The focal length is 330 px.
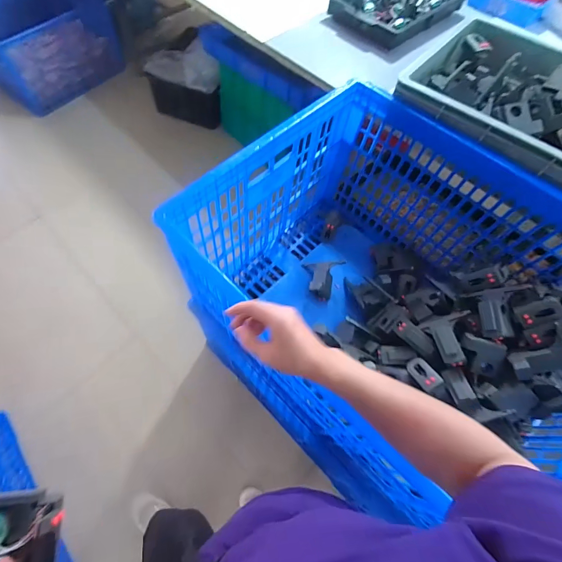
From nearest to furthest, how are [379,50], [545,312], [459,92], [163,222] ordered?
[163,222] < [545,312] < [459,92] < [379,50]

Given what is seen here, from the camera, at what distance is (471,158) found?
0.779 m

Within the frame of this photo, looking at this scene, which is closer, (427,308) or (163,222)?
(163,222)

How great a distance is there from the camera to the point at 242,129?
5.880 feet

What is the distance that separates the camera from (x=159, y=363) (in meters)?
1.292

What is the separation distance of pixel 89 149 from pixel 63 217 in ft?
1.782

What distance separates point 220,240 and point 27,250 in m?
1.360

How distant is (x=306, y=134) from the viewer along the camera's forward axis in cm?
79.0

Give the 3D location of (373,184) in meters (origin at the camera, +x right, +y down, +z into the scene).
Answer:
(0.270, -0.292, 1.005)

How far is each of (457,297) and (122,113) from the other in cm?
202.0

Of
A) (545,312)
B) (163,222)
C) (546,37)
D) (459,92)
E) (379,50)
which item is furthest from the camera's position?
(546,37)

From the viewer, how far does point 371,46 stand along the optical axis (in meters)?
1.043

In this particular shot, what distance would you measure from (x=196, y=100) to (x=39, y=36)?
0.864 meters

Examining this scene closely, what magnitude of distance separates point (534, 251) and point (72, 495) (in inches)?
60.39

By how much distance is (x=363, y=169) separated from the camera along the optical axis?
3.247 feet

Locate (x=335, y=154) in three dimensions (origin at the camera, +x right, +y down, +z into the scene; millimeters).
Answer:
(159, -386, 1004)

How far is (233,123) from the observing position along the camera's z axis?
1.824 m

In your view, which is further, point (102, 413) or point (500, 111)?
point (102, 413)

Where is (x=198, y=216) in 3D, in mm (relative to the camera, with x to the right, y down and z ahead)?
(-174, -136, 669)

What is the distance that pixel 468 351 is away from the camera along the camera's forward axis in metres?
0.760

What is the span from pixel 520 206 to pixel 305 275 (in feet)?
1.787

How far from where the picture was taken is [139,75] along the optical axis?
5.838ft

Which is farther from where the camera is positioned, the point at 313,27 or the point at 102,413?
the point at 102,413
